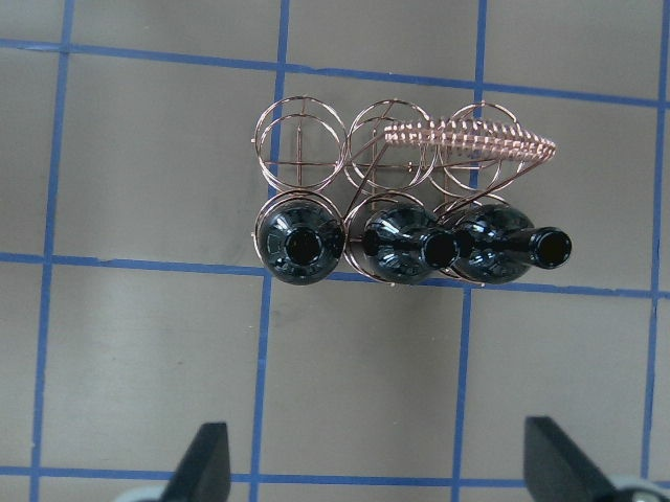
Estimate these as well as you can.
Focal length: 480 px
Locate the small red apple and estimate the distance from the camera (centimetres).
No small red apple in view.
What's the length of the vector from the bottles at pixel x=403, y=246 to the point at x=476, y=276? [centimetres] Leave out the unit.
9.0
